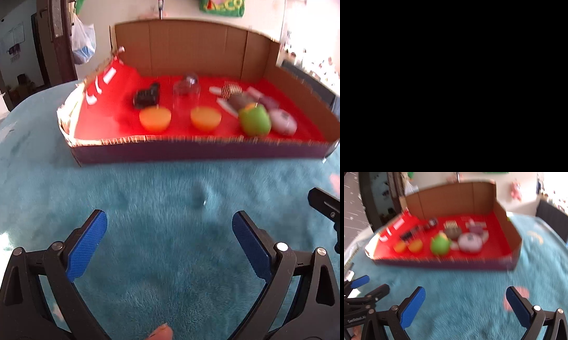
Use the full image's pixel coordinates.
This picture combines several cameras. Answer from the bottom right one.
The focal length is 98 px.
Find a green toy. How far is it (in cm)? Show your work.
Location: (440, 245)
Endpoints: (432, 253), (448, 238)
Size in the image = √((448 - 432)² + (253 - 238)²) = 22 px
Actual size ≈ 4.4 cm
Distance = focal length × actual size / size in the image = 98 × 4.4 / 22 = 19.6 cm
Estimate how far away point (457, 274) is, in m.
0.171
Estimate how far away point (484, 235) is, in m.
0.248
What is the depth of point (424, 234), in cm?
27.3
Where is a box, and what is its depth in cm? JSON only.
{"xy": [449, 262], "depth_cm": 14.0}
